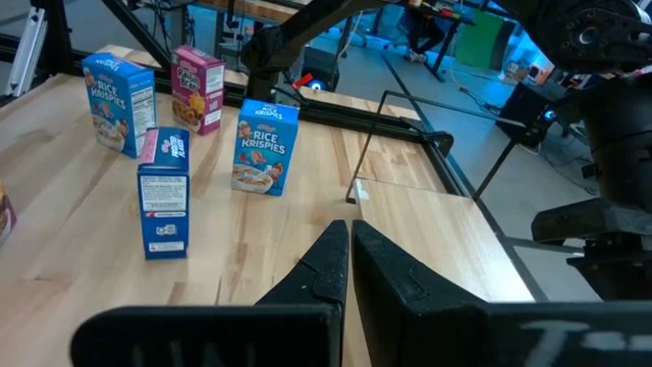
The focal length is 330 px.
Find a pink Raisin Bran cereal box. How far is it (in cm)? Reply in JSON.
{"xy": [198, 69], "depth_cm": 49.2}
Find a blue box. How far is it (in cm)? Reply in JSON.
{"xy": [118, 80], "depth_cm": 40.1}
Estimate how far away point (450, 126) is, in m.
3.313
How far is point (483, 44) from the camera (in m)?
4.285
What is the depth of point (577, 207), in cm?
20.0
